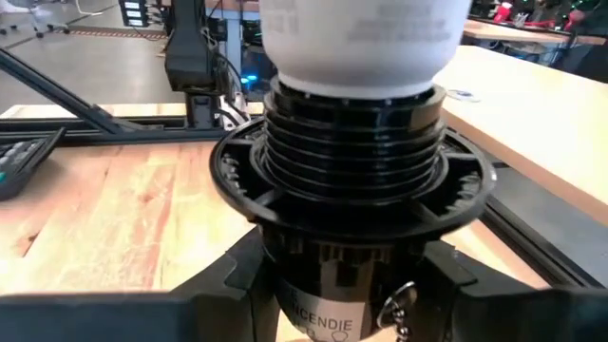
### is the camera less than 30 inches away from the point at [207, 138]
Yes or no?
Yes.

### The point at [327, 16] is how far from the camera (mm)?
Approx. 54 millimetres.

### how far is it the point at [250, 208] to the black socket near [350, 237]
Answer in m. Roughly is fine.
Approx. 0.02 metres.

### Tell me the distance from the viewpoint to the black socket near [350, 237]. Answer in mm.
Approx. 58 millimetres.

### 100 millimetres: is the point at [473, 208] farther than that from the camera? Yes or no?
No.

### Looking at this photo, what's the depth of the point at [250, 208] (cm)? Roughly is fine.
Approx. 6 centimetres.

